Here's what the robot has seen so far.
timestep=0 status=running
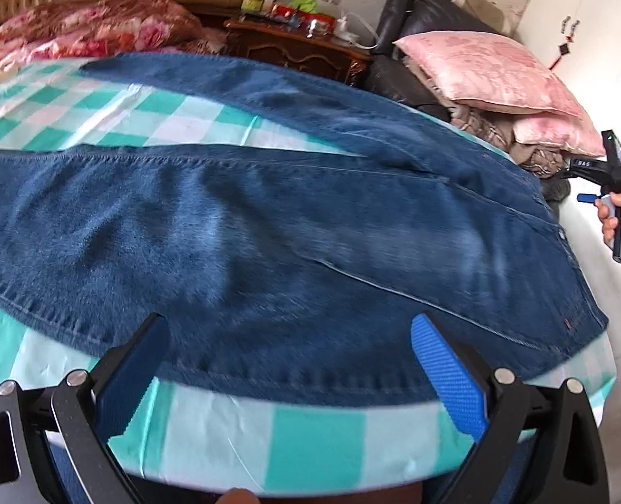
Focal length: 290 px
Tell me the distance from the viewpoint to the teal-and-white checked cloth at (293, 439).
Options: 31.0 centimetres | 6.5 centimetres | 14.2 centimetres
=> 14.2 centimetres
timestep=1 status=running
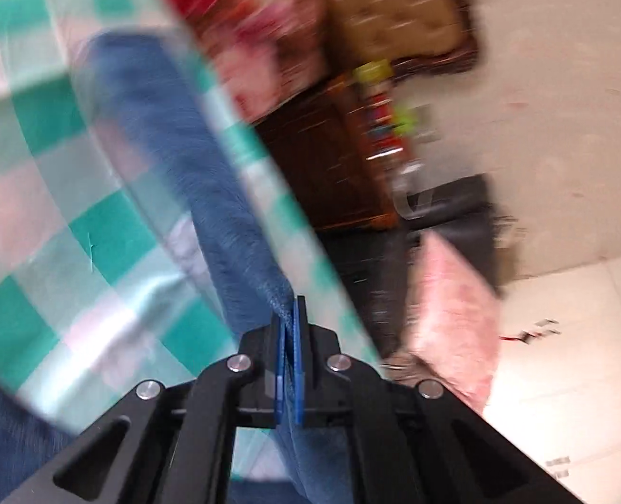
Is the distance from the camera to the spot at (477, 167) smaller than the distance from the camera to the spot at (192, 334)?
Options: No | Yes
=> No
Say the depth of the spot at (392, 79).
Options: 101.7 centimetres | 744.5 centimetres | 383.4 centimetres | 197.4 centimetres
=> 101.7 centimetres
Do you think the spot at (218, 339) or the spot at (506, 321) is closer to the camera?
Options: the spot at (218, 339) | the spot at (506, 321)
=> the spot at (218, 339)
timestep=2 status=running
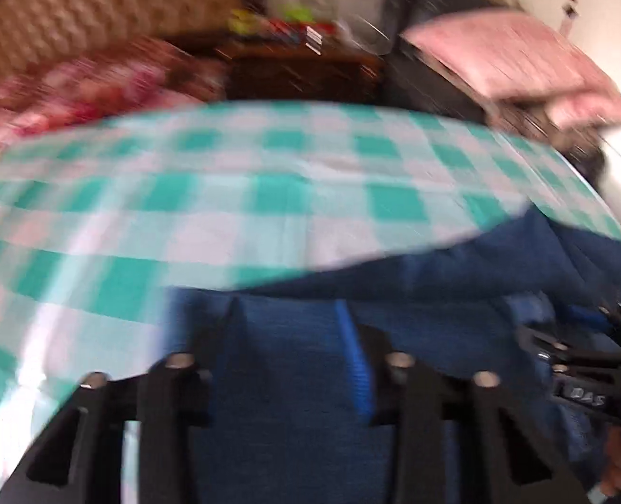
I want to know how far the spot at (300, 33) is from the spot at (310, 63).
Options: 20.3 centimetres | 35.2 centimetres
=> 20.3 centimetres
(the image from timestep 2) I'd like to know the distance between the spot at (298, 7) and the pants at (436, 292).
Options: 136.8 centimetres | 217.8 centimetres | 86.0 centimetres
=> 136.8 centimetres
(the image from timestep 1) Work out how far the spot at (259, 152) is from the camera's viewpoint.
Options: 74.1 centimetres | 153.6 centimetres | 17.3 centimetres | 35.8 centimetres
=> 35.8 centimetres
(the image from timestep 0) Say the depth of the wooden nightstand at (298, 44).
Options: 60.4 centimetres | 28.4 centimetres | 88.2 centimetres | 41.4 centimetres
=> 88.2 centimetres
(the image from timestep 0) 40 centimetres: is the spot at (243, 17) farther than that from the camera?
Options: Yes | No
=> Yes
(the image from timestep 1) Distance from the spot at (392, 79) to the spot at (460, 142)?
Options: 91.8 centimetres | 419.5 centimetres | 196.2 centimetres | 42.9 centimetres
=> 42.9 centimetres
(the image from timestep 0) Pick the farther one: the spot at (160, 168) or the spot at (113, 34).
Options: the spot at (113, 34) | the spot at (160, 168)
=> the spot at (113, 34)
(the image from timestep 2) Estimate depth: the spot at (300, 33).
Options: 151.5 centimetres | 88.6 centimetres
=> 88.6 centimetres
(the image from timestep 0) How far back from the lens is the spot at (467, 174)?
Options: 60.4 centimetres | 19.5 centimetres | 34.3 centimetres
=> 34.3 centimetres
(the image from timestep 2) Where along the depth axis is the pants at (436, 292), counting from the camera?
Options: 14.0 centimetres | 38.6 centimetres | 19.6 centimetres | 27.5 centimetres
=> 19.6 centimetres
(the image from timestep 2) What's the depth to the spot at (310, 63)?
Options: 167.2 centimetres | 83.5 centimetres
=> 83.5 centimetres
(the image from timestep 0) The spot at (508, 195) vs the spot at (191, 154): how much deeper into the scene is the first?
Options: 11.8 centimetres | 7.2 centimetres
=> 11.8 centimetres
